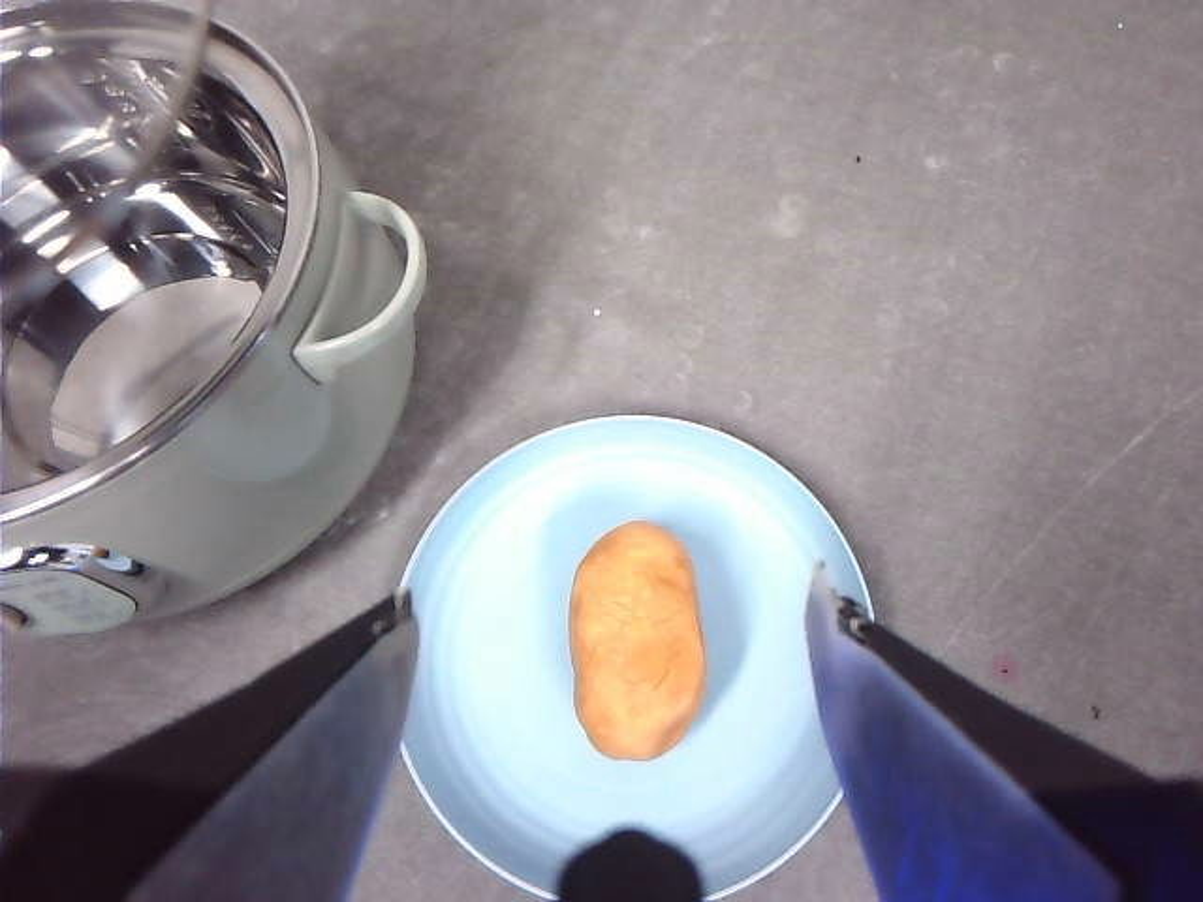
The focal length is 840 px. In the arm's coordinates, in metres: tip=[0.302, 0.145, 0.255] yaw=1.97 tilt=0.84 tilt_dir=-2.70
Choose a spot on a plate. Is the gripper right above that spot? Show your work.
Plate: at (502, 762)
Spot straight below the gripper: (636, 763)
Gap right in the picture ≈ -0.055 m
Gap up in the picture ≈ 0.005 m
Picture right, in the arm's axes = (cos(yaw), sin(yaw)) = (cos(1.97), sin(1.97)) = (-0.389, 0.921)
Picture up, in the arm's axes = (-sin(yaw), cos(yaw)) = (-0.921, -0.389)
Move = gap right * picture right + gap up * picture up = -0.055 * (-0.389, 0.921) + 0.005 * (-0.921, -0.389) = (0.017, -0.053) m
Target = tip + move = (0.302, 0.145) + (0.017, -0.053) = (0.319, 0.092) m
Distance to move = sqrt(0.017^2 + (-0.053)^2) = 0.056 m
Lined up (within 0.02 m)? 0.056 >= 0.02, so no
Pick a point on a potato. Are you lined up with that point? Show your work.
Potato: at (632, 619)
Spot straight below the gripper: (636, 763)
Gap right in the picture ≈ 0.000 m
Gap up in the picture ≈ 0.048 m
Picture right, in the arm's axes = (cos(yaw), sin(yaw)) = (cos(1.97), sin(1.97)) = (-0.389, 0.921)
Picture up, in the arm's axes = (-sin(yaw), cos(yaw)) = (-0.921, -0.389)
Move = gap right * picture right + gap up * picture up = 0.000 * (-0.389, 0.921) + 0.048 * (-0.921, -0.389) = (-0.044, -0.019) m
Target = tip + move = (0.302, 0.145) + (-0.044, -0.019) = (0.258, 0.126) m
Distance to move = sqrt((-0.044)^2 + (-0.019)^2) = 0.048 m
Lined up (within 0.02 m)? 0.048 >= 0.02, so no
